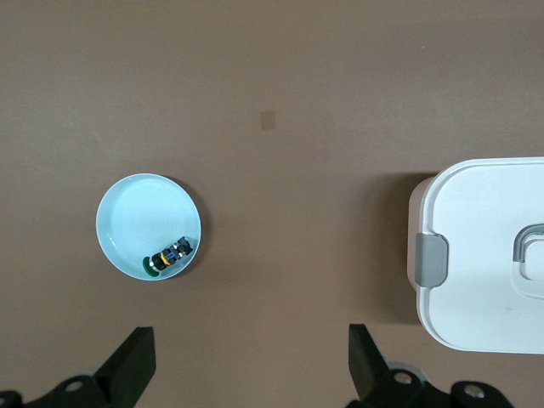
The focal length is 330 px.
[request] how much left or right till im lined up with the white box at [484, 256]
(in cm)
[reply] 25.7 right
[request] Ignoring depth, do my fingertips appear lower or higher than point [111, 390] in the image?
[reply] Higher
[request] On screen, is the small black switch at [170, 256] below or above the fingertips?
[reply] Above
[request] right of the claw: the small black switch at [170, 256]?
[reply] No
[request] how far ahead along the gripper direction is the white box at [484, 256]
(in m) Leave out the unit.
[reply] 0.220
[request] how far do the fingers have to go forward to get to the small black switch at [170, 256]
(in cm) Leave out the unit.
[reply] 36.8
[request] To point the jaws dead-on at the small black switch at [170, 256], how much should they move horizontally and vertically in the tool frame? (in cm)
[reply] 16.0 left; 5.0 down
